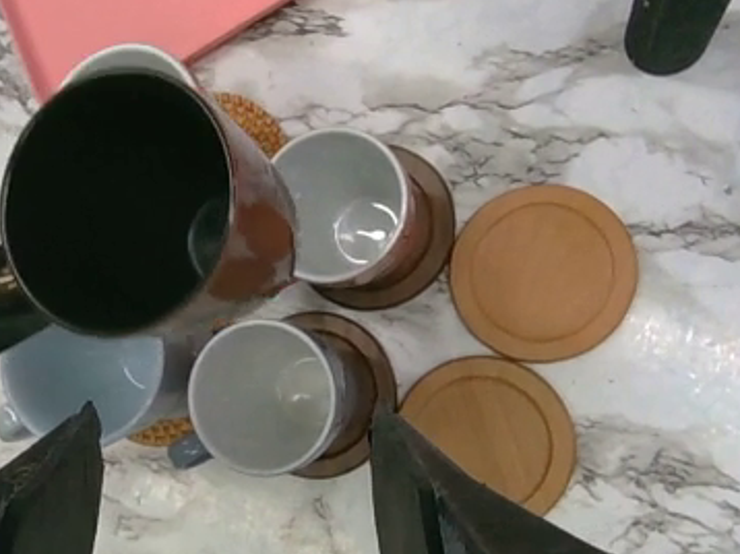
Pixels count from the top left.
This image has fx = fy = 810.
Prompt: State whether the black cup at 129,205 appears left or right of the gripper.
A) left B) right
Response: A

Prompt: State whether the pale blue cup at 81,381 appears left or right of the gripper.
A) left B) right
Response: A

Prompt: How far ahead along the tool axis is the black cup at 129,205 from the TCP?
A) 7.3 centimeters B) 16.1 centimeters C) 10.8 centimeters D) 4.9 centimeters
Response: C

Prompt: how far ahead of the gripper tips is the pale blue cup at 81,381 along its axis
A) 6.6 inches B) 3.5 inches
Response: A

